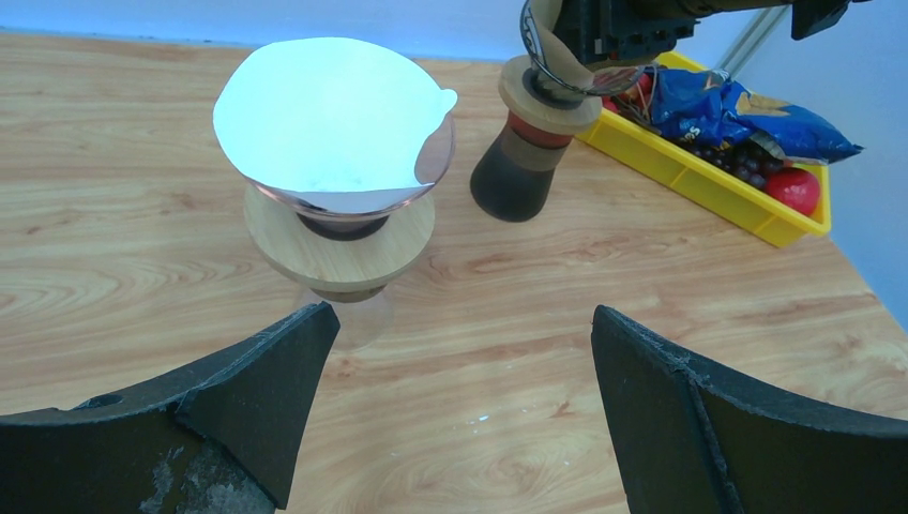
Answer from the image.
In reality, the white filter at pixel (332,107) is four inches wide.
